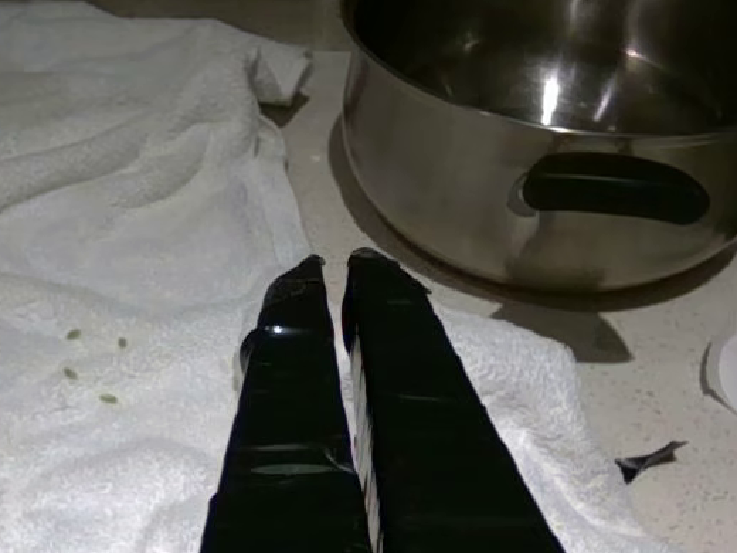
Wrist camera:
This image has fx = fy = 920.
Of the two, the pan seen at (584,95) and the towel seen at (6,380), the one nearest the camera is the towel.
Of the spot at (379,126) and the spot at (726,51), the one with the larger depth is the spot at (726,51).
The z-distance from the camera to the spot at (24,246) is 48.9 centimetres.
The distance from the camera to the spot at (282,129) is 60.7 centimetres.
